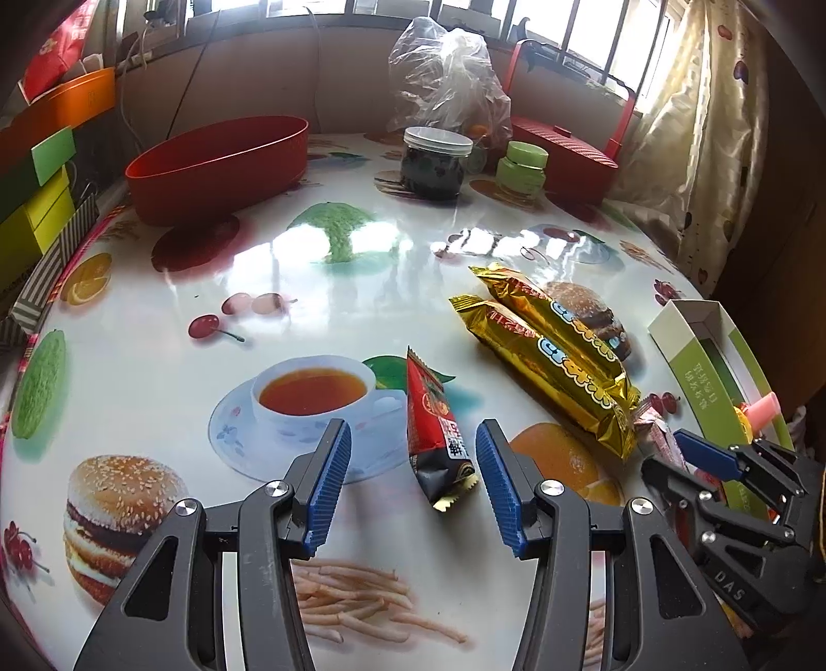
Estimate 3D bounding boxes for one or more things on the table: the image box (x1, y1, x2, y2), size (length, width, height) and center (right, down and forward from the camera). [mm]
1. red black snack packet: [407, 348, 479, 512]; [61, 23, 30]; [6, 42, 125] mm
2. gold snack packet: [450, 295, 636, 460]; [127, 20, 25]; [70, 22, 158] mm

